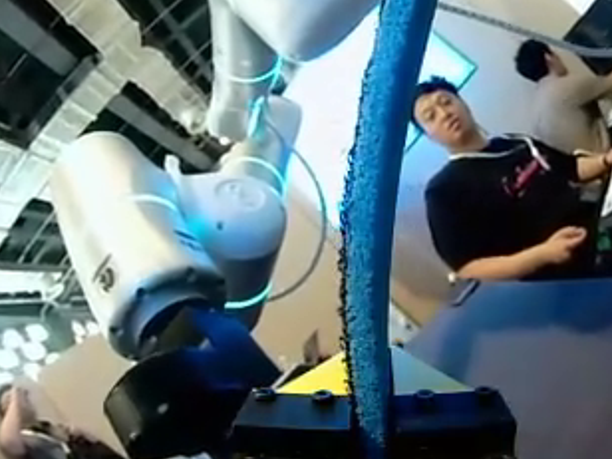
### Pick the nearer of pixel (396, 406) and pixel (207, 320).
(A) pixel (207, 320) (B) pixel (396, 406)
(B)

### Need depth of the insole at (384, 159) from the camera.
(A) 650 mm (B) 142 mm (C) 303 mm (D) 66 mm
(D)

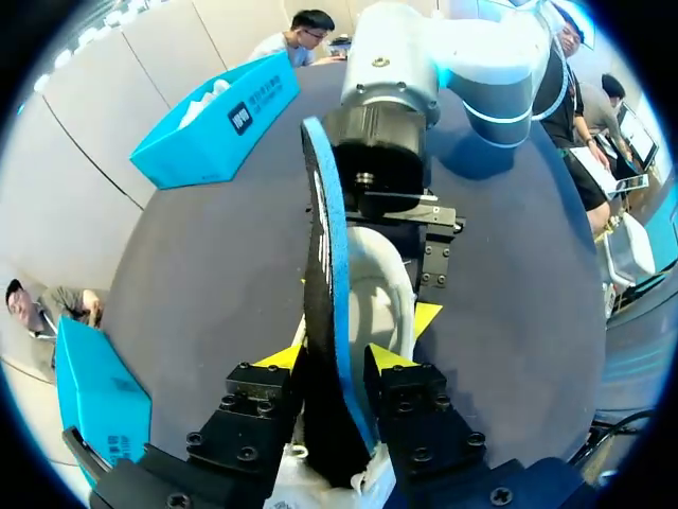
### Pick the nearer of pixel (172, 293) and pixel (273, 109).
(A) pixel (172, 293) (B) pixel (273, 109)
(A)

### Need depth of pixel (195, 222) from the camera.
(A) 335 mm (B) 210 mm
(A)

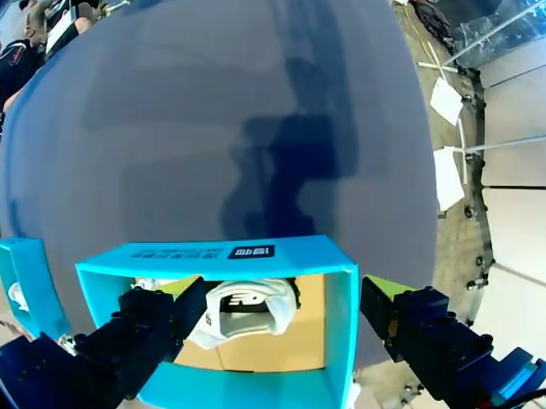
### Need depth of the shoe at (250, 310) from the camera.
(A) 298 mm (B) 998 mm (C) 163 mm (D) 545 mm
(A)

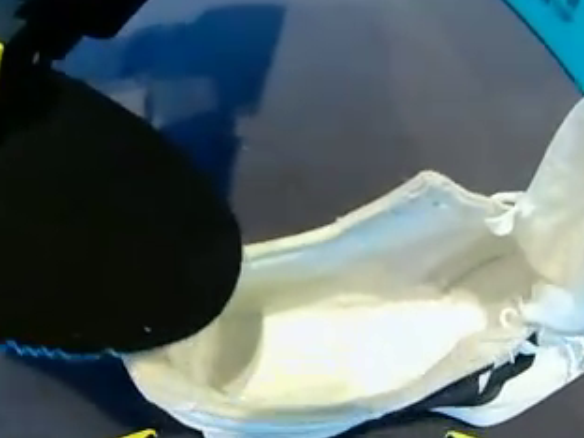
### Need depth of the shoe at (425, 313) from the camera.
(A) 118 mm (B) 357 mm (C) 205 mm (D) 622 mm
(C)

